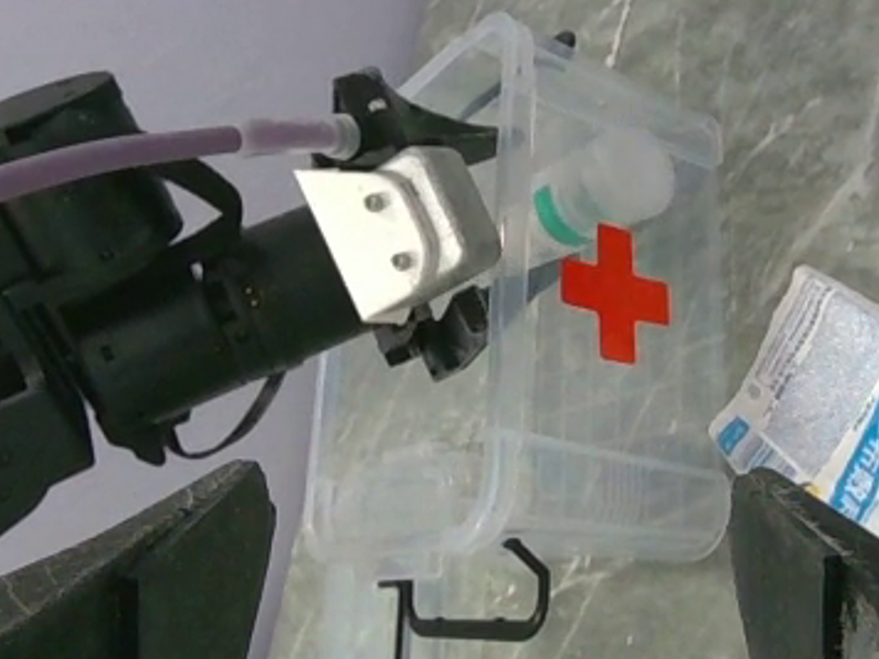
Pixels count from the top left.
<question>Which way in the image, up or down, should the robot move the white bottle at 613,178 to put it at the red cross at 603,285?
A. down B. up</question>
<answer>A.</answer>
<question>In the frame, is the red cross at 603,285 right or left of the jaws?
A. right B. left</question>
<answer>A.</answer>
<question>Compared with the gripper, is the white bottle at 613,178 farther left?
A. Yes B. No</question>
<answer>B.</answer>
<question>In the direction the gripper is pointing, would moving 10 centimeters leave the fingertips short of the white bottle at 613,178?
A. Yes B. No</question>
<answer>A.</answer>
